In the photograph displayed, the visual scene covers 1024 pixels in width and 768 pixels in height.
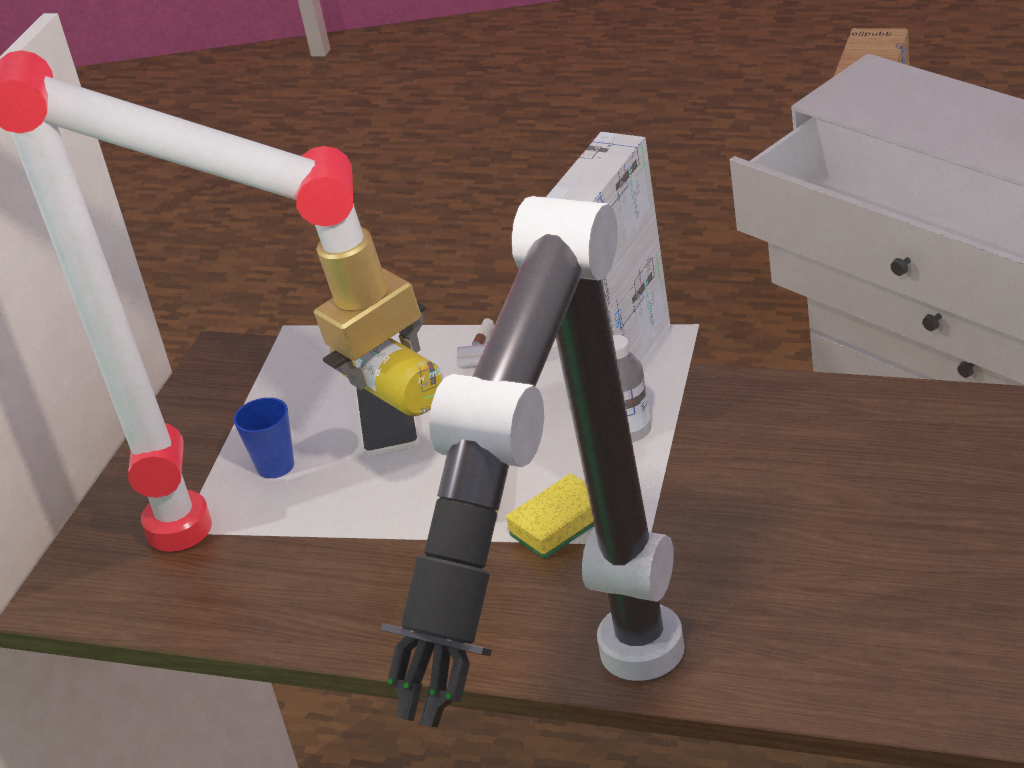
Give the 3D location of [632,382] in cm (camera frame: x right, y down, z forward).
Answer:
(14.0, -0.2, 235.2)

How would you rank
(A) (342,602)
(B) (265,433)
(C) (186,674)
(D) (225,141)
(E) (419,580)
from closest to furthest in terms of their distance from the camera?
(E) (419,580) < (D) (225,141) < (A) (342,602) < (B) (265,433) < (C) (186,674)

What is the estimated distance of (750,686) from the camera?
6.750ft

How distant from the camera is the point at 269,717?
3189mm

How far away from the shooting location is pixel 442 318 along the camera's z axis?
4.291m

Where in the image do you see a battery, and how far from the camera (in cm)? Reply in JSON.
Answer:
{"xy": [483, 332], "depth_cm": 260.6}

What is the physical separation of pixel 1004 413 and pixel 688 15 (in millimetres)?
3046

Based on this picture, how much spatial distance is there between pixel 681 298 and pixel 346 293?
2.094 meters

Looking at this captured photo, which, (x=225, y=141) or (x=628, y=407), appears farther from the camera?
(x=628, y=407)

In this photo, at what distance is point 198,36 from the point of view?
547.7 centimetres

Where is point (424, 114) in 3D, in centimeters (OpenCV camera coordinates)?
(-21.7, -66.8, 501.6)

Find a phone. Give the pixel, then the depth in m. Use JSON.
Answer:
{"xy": [384, 425], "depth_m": 2.489}

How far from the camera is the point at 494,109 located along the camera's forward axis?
498.1 centimetres

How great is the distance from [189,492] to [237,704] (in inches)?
30.39

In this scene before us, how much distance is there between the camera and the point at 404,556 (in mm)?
2301

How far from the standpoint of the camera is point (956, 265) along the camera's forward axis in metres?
2.974

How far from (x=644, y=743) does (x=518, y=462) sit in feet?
5.553

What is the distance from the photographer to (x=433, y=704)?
1.627 m

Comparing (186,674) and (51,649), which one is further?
(186,674)
